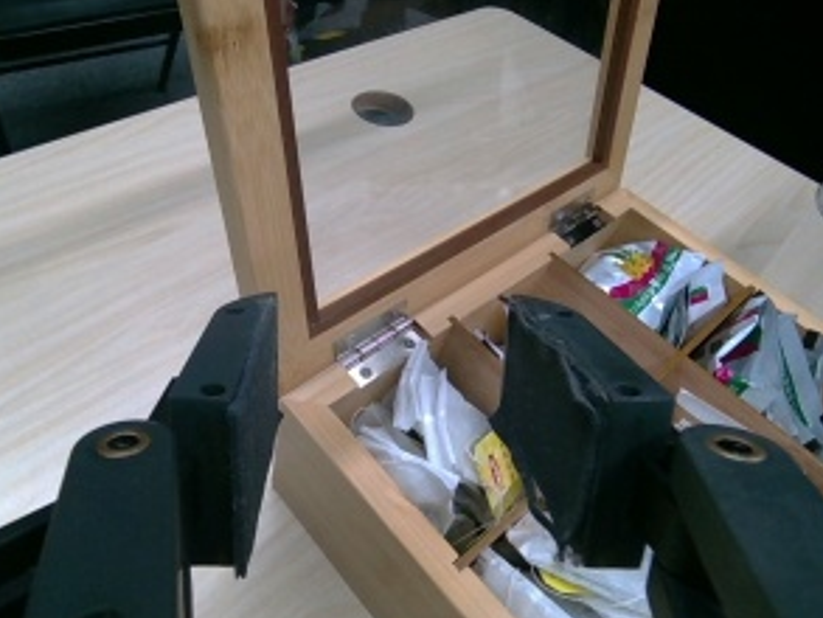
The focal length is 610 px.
Query: To bring the yellow tag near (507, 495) to the hinge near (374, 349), is the motion to the right or to the left in the image? Return JSON.
Result: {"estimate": "left"}
Query: When the yellow tag is moved to the hinge, is the motion up or down in the image? Return JSON.
Result: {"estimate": "up"}
Query: What 3D move in camera directions (left/right, up/down, forward/back) takes the hinge near (374, 349) to the position of the lid near (405, 150)? I need it in centimeters. Count right and down and forward as positive. Return JSON.
Result: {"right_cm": 1.1, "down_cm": -7.4, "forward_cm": -1.4}
Query: Is the hinge narrower than a width of 4 cm? Return JSON.
Result: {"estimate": true}
